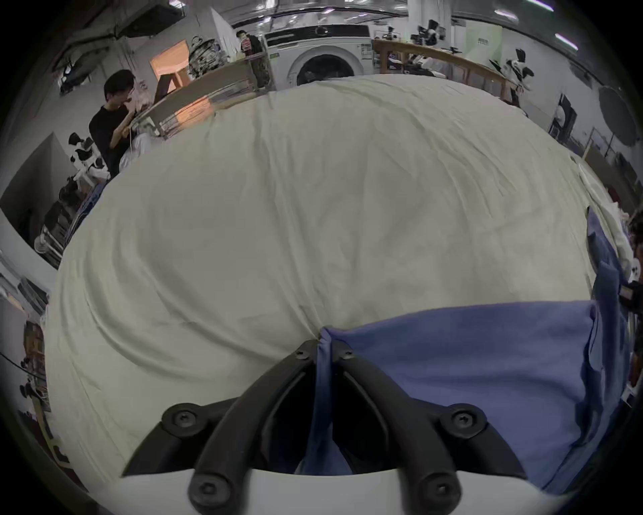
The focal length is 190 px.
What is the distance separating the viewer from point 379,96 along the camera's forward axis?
346 millimetres
